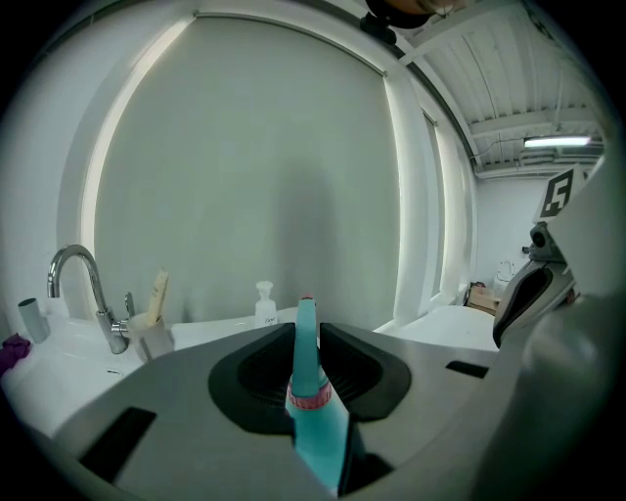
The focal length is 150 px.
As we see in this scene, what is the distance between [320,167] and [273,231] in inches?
13.34

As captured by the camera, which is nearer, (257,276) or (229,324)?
(229,324)

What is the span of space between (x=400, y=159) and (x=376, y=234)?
634 mm

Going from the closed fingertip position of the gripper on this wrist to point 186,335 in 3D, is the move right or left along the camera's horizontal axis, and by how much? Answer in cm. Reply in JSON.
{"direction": "left", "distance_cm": 32.4}

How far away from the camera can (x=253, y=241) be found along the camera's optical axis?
0.484 m

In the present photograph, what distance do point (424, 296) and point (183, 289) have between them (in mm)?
1269

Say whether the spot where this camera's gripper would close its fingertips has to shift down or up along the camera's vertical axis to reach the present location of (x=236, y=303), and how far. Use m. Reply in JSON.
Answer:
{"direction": "down", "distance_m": 0.131}

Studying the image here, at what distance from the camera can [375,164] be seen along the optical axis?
0.733 metres

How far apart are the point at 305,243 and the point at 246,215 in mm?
238

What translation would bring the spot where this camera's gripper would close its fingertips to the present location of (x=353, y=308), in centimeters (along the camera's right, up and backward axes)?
(20.6, -24.8, -61.7)

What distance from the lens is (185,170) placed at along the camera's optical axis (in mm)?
358

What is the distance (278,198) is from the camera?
51.0 centimetres

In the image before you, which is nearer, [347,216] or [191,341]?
[191,341]

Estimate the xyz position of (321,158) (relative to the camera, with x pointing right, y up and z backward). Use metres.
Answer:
(0.038, 0.404, -0.577)

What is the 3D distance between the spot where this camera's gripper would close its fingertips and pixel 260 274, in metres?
0.436

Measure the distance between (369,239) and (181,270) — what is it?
0.808 metres

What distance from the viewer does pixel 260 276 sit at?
0.502 m

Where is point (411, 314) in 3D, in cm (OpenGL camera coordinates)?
(67.9, -43.8, -86.1)

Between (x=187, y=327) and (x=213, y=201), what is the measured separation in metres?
0.382

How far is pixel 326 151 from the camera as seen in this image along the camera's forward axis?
0.585 metres

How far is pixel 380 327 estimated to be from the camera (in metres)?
0.871

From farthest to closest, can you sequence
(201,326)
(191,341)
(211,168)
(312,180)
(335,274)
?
(335,274) → (312,180) → (211,168) → (201,326) → (191,341)

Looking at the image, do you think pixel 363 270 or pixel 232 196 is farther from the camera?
pixel 363 270

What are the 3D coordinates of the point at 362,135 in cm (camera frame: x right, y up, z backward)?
(27.9, 65.0, -68.1)

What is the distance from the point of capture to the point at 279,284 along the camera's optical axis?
534 millimetres

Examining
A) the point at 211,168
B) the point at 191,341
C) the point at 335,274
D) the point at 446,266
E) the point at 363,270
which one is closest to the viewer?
the point at 191,341

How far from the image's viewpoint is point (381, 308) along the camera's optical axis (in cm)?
85.2
